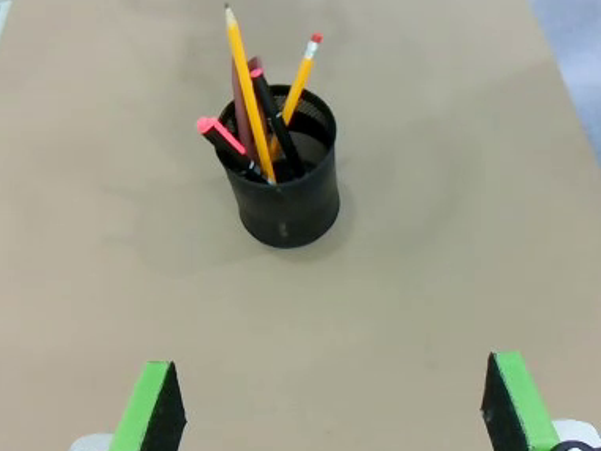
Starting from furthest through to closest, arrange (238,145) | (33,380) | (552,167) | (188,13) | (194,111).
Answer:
(188,13) > (194,111) > (552,167) > (33,380) > (238,145)

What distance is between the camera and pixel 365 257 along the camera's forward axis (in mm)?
438

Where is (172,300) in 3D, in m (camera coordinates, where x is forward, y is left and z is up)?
(0.435, 0.099, -0.058)

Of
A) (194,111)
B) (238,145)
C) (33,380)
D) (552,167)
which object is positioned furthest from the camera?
(194,111)

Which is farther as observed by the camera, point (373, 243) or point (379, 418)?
point (373, 243)

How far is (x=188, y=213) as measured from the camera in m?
0.47

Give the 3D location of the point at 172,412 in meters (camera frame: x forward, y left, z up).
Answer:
(0.143, 0.034, -0.049)

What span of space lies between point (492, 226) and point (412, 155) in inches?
3.60

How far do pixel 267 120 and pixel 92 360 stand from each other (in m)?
0.23

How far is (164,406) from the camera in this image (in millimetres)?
139

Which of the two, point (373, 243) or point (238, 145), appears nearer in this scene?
point (238, 145)

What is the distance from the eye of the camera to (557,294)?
0.41 metres

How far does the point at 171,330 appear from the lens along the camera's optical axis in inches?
16.70

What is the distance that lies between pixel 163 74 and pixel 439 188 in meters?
0.28

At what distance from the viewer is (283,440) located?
382mm

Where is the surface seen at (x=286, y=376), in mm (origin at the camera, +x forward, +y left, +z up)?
(402, 11, -108)

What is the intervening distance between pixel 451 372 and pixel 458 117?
0.23m

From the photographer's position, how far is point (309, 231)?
43.1 centimetres

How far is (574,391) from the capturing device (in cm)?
37.5

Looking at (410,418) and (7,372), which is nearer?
(410,418)

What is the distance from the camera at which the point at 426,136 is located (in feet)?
1.58

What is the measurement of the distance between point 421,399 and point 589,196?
0.738ft

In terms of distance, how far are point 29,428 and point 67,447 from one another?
0.04 meters
